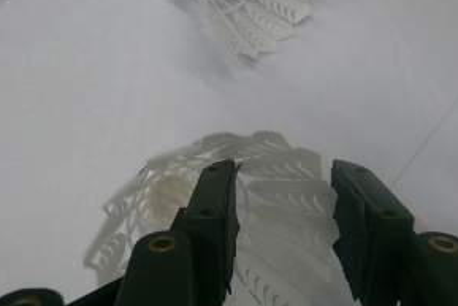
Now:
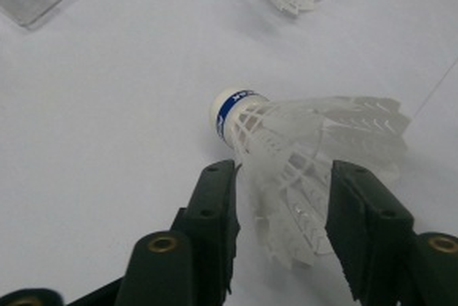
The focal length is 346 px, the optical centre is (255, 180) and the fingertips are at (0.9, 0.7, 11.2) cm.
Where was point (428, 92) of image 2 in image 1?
[395, 176]
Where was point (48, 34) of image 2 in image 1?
out of view
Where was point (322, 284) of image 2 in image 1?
out of view
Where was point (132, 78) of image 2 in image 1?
[63, 120]
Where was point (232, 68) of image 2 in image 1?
[178, 120]
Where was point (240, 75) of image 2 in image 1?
[187, 129]
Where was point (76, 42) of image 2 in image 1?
[0, 62]
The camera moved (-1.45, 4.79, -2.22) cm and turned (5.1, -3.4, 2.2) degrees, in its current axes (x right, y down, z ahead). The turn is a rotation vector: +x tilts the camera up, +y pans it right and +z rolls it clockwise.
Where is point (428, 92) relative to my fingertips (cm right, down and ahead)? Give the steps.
Match in image 1: (395, 176)
Lens distortion: small
Without the rotation = (395, 176) rotated by (-5.1, 3.4, -2.2) degrees = (420, 201)
Parallax in y = 201 − 92 = 109 px
Pixels from centre = 201 − 180 = 21 px
Depth = (focal length × move down − pixels from centre × move ahead) / parallax = (346 × 4.79 − 21 × (-2.22)) / 109 = (1657.34 − (-46.62)) / 109 = 1703.96 / 109 = 15.6 cm
Right of the camera = (x − centre x) × depth / focal length = (428 − 255) × 15.6 / 346 = 7.8 cm
Down from the camera = (y − centre y) × depth / focal length = (92 − 180) × 15.6 / 346 = -4.0 cm
Offset = (right, down, depth) − fingertips = (7.8, -4.0, 15.6) − (0.9, 0.7, 11.2) = (6.9, -4.7, 4.4) cm
Would closing now pinch that exact spot? no
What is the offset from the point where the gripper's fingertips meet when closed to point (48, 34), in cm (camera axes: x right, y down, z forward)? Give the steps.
Match in image 1: out of view, so can't triangulate
Depth ≈ 23.4 cm
Right of the camera ≈ -14.2 cm
Down from the camera ≈ -10.0 cm
Offset = (right, down, depth) − fingertips = (-14.2, -10.0, 23.4) − (0.9, 0.7, 11.2) = (-15.1, -10.7, 12.2) cm
Would closing now pinch that exact spot? no
